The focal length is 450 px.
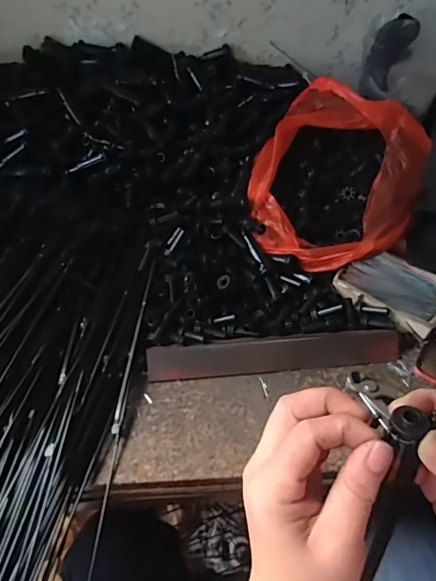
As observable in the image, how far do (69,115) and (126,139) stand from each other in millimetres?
99

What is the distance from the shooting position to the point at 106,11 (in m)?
0.711

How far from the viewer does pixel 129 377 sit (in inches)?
19.55

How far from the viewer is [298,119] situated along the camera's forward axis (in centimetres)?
61.1

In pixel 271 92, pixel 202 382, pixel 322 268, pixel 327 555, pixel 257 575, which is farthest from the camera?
pixel 271 92

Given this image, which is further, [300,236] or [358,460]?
[300,236]

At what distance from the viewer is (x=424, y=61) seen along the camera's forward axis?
0.671 meters

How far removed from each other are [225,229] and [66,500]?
0.348m

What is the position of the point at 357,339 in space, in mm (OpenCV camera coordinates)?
(164, 57, 530)

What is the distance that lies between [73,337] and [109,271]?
0.090 meters

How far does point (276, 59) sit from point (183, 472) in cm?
68.8

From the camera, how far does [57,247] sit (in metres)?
0.521

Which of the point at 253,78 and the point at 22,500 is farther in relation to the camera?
the point at 253,78

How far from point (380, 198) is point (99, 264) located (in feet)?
1.148

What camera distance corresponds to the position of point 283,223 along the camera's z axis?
1.897 ft

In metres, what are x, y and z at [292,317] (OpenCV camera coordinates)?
(0.091, 0.033, 0.545)

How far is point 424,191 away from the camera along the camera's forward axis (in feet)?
1.845

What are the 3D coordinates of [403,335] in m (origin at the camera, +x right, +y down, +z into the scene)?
(0.220, 0.053, 0.533)

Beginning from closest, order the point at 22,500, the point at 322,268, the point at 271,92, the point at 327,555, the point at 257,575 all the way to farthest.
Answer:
the point at 327,555 < the point at 257,575 < the point at 22,500 < the point at 322,268 < the point at 271,92

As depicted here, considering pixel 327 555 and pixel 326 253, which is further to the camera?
pixel 326 253

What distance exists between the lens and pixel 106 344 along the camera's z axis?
496mm

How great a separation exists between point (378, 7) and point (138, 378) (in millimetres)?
693

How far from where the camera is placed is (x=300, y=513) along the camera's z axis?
0.228 meters
